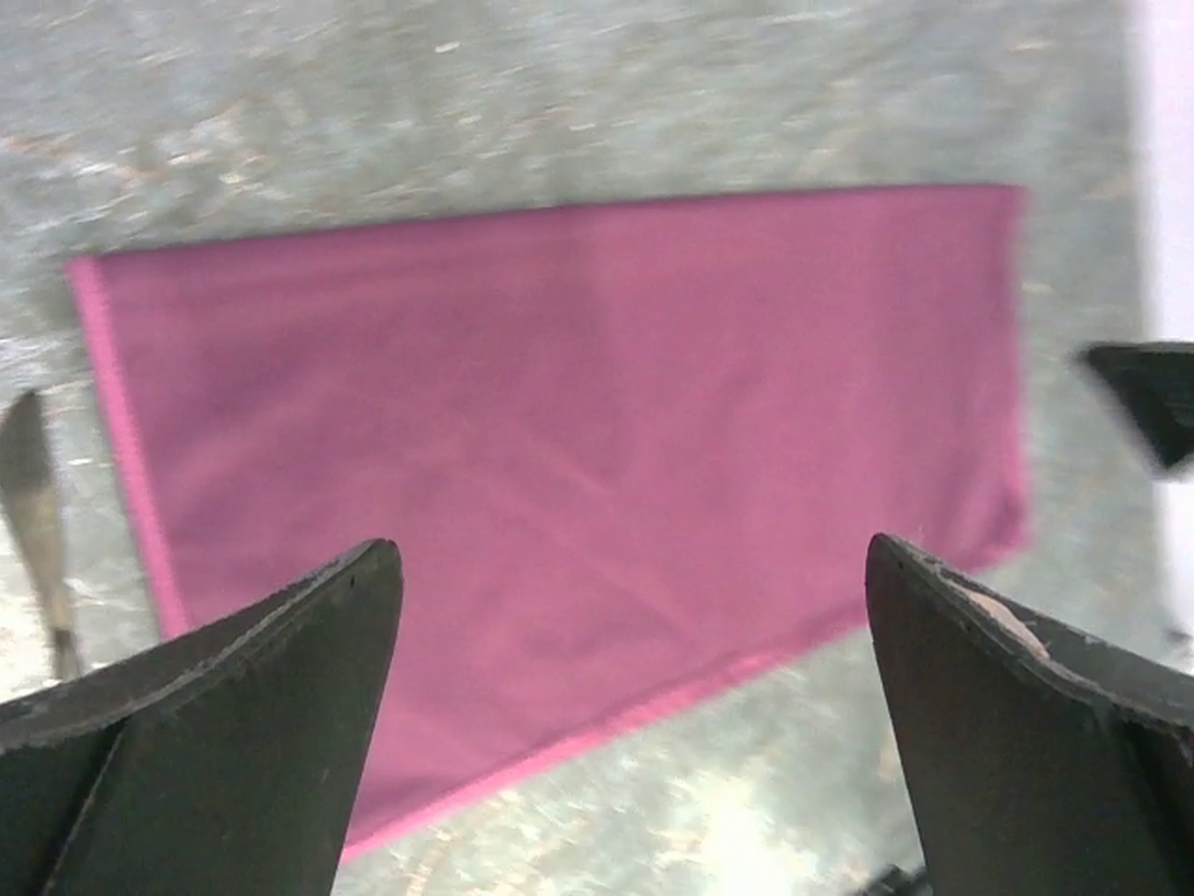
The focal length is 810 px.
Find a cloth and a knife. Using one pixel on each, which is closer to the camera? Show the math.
Cloth: at (629, 400), depth ≈ 36.8 cm
Knife: at (25, 476), depth ≈ 25.2 cm
Comparison: 25.2 < 36.8
Answer: knife
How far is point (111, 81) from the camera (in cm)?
25.4
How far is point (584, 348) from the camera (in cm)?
35.3
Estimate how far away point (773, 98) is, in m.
0.395
